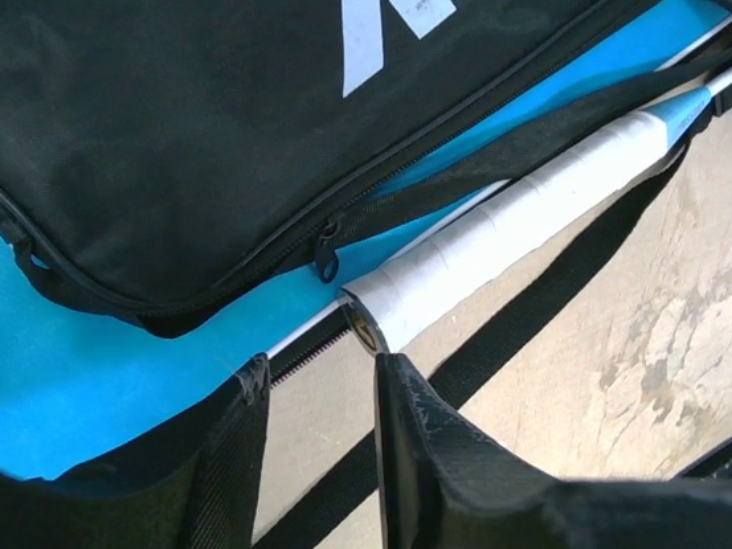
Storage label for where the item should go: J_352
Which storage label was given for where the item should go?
J_352

what is distance of the racket handle at [508, 213] to the camera
Measure in centimeters. Tell me briefly.
Roughly 21.0 cm.

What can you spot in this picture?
There is a black and blue bag, black straps, a handle with white wrap, and two black gripper jaws on a pale, worn surface.

Does the camera see the point at [661, 172] from a shorter distance than the point at [592, 142]? (yes/no)
No

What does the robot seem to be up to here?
It seems to be reaching for a white-wrapped handle lying on a bag.

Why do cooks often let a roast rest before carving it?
So it keeps more of its juices.

Relative to the camera, is the point at [294, 286] nearer than the point at [305, 532]? (yes/no)
Yes

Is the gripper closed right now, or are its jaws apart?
The gripper's two jaws are apart.

